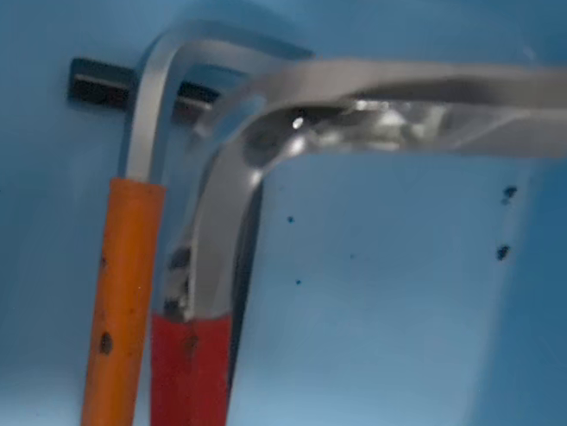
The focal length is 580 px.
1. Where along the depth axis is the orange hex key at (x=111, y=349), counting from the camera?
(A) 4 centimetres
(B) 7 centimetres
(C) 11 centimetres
C
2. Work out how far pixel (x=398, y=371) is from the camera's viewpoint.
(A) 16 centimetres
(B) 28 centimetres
A
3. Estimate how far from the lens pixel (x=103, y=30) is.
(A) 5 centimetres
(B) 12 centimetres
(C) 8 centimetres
B
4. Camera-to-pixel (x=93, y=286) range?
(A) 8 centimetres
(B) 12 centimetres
B
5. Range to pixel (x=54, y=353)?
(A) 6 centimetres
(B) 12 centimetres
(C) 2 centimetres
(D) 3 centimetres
B
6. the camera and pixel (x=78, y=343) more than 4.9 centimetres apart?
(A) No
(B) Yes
B
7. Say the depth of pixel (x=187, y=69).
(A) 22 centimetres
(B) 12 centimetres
B
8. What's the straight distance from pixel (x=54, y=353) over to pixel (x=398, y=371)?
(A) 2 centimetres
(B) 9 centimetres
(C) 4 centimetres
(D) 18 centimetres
B
